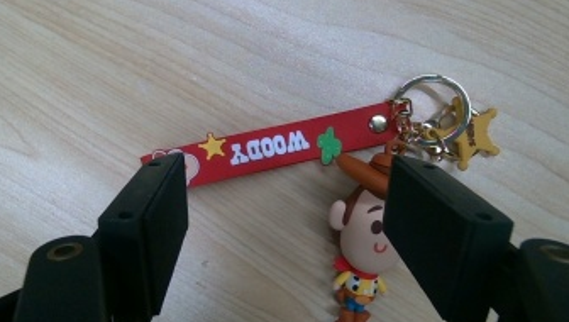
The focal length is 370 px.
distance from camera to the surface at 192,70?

15.5 centimeters

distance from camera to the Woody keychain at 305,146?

15.0 centimeters

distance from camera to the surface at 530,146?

16.4 centimeters

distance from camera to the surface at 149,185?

8.0 centimeters

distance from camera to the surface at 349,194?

15.7 centimeters

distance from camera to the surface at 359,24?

16.2 centimeters

